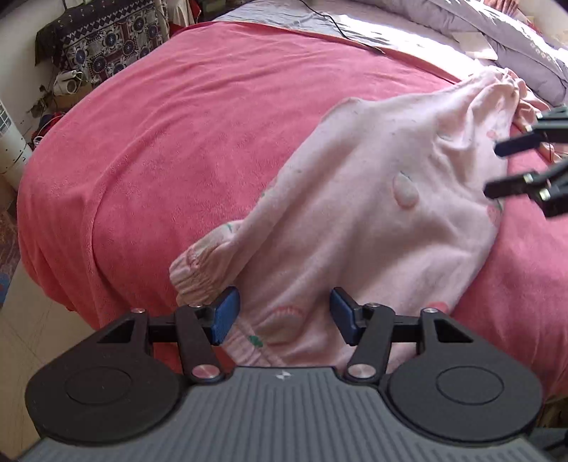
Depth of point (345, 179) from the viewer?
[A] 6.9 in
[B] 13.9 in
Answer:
[A]
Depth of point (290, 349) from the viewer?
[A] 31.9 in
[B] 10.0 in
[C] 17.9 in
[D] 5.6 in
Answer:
[D]
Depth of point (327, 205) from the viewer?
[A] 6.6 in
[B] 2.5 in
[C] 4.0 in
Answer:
[A]
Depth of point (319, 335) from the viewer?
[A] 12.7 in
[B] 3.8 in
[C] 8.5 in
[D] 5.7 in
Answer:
[D]
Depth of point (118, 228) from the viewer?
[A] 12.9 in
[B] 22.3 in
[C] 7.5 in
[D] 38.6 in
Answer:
[C]
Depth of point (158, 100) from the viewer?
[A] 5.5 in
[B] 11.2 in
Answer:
[B]
